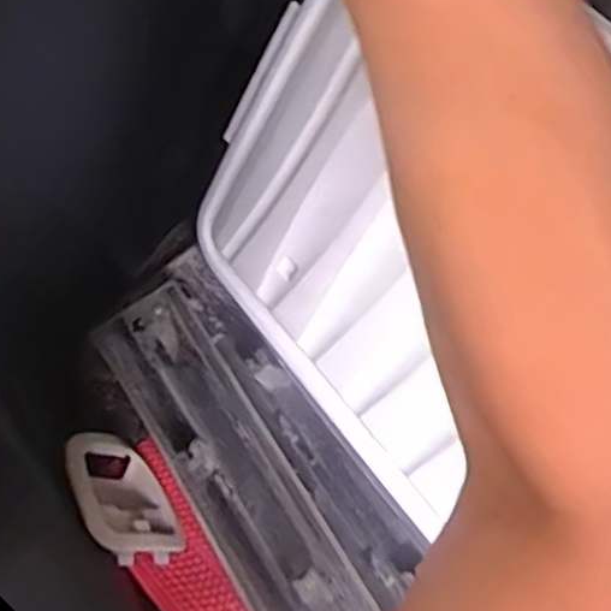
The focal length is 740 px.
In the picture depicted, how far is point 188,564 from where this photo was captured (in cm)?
74.4

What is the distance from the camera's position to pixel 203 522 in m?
0.750

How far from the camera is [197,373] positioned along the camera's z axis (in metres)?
0.817

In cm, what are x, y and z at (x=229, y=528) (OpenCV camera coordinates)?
(-7.6, 22.3, 74.2)

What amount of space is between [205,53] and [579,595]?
0.725 metres

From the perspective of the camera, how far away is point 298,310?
2.478ft

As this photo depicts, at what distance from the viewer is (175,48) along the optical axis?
2.597ft

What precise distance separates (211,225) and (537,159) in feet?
2.046

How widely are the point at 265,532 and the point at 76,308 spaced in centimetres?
36.9

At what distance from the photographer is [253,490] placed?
734mm

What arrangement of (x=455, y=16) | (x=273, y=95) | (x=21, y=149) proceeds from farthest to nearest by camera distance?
(x=21, y=149), (x=273, y=95), (x=455, y=16)

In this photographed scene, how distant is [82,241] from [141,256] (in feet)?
0.239

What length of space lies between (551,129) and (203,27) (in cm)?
65.6

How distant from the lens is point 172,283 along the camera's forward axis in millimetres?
854

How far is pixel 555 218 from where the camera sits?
20.4 cm

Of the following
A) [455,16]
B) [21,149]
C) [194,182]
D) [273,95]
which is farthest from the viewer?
[194,182]

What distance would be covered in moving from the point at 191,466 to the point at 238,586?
0.125 m

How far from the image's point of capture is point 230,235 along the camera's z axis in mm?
788

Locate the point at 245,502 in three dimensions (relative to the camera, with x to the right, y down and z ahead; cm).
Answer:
(-5.9, 19.4, 73.3)

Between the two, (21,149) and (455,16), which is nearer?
(455,16)

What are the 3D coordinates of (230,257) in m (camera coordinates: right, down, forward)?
(-0.081, -0.051, 0.797)

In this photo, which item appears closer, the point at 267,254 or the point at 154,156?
the point at 267,254

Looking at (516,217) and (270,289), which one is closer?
(516,217)
